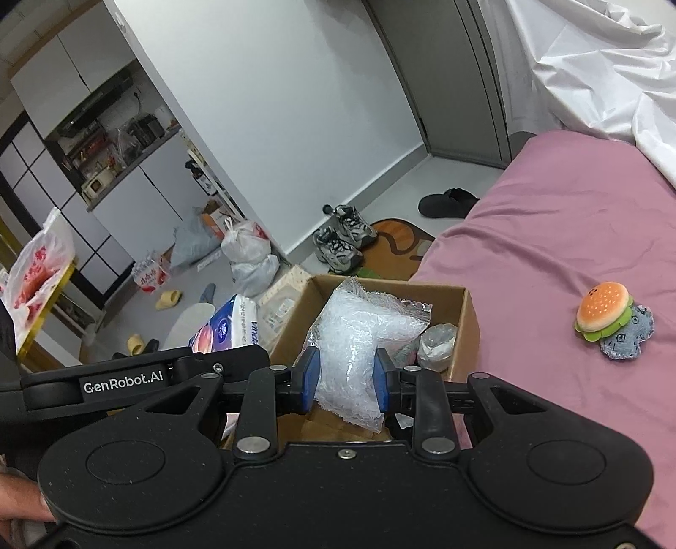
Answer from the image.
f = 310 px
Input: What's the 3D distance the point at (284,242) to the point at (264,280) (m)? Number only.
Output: 0.17
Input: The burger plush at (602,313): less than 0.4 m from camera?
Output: Yep
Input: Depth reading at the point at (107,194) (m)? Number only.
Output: 1.56
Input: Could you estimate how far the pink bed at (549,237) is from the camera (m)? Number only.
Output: 0.30
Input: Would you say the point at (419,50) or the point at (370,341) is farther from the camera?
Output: point at (419,50)
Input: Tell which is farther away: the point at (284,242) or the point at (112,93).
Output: point at (112,93)
